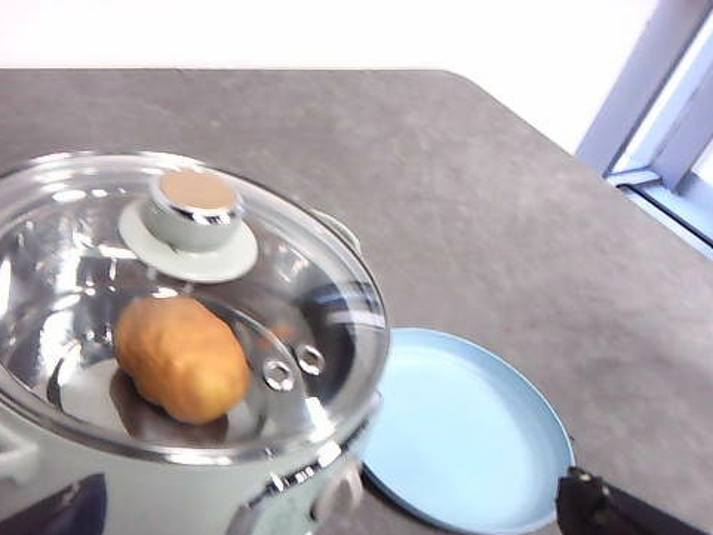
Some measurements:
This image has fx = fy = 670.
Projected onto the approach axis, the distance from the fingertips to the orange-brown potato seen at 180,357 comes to 23.7 centimeters.
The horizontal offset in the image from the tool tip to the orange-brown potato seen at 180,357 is 8.7 centimeters to the left.
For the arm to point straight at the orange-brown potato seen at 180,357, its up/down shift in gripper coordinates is 6.0 centimeters down.
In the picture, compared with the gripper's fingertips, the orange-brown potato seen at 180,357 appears higher.
